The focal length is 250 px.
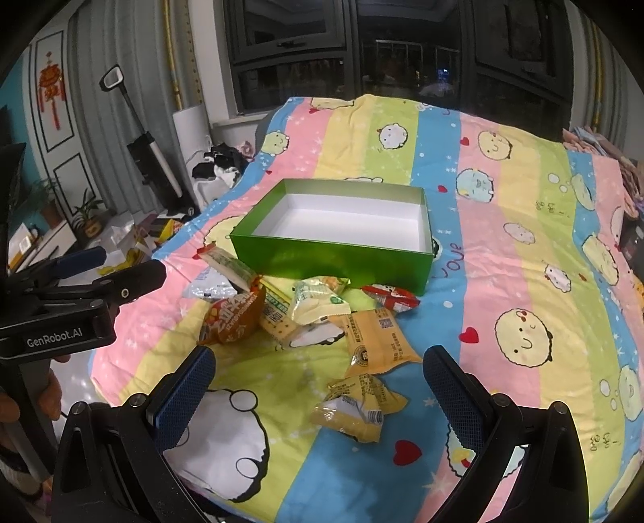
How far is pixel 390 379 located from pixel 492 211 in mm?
469

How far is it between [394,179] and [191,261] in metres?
0.494

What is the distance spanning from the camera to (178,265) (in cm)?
37.9

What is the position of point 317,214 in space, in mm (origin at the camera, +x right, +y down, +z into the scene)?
(-4, -119, 477)

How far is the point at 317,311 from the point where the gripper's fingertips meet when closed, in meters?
0.150

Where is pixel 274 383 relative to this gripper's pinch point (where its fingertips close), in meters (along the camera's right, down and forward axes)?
(-0.049, 0.076, 0.109)

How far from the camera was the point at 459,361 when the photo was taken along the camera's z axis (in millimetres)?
235

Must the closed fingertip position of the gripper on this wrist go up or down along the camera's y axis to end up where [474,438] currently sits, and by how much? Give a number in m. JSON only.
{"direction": "down", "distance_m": 0.017}

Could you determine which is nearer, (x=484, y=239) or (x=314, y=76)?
(x=484, y=239)

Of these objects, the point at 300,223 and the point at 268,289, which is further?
the point at 300,223

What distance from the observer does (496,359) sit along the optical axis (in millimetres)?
226

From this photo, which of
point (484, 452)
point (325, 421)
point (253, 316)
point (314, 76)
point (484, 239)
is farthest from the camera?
point (314, 76)

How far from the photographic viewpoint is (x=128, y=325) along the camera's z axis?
0.293m

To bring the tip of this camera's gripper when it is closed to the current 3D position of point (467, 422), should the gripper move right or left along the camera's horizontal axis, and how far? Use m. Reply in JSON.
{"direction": "right", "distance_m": 0.049}

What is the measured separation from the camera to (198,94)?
975 mm

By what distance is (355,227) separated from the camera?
436mm

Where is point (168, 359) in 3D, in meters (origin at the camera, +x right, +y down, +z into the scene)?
(-0.191, 0.106, 0.257)

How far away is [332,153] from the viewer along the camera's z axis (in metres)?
0.593

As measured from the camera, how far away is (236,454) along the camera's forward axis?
0.179m

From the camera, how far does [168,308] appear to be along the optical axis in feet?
1.054

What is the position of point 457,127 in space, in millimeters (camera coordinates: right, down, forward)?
(358, -384, 488)

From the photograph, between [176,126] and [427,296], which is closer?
[427,296]

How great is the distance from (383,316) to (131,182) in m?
2.046

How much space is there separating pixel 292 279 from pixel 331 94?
1167 millimetres

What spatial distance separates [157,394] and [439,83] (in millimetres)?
1422

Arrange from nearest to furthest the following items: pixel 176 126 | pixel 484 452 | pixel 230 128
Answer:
pixel 484 452, pixel 176 126, pixel 230 128

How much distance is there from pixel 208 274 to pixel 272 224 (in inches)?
6.74
